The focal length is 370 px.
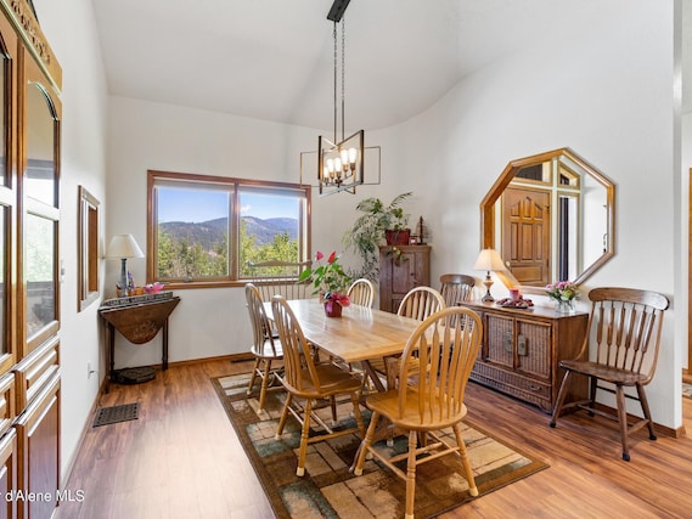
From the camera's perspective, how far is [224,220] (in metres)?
4.52

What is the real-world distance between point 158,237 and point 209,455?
2674mm

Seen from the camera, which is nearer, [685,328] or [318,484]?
[318,484]

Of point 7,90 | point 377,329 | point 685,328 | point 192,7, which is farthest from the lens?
point 685,328

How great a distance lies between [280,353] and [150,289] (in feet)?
5.84

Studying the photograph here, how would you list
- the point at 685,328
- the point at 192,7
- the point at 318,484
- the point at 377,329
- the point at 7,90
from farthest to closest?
the point at 685,328, the point at 192,7, the point at 377,329, the point at 318,484, the point at 7,90

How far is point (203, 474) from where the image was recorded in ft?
6.97

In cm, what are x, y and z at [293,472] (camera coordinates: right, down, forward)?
(-30, 122, 211)

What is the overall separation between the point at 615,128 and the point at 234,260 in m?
3.99

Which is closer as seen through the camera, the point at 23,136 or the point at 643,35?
the point at 23,136

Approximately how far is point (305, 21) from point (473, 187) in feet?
7.72

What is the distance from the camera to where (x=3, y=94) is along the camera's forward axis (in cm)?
115

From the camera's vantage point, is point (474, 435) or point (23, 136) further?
point (474, 435)

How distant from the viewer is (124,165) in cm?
392

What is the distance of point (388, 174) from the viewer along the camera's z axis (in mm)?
5288

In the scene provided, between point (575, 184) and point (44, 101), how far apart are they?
146 inches

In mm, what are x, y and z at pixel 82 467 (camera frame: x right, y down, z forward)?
(-1548, 1221, 2167)

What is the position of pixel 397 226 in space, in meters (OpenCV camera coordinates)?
(0.67, -0.43, 4.82)

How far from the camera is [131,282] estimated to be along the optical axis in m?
3.73

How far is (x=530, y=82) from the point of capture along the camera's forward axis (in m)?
3.46

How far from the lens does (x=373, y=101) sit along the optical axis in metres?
4.60

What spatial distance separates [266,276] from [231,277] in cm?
44

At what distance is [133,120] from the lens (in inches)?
155
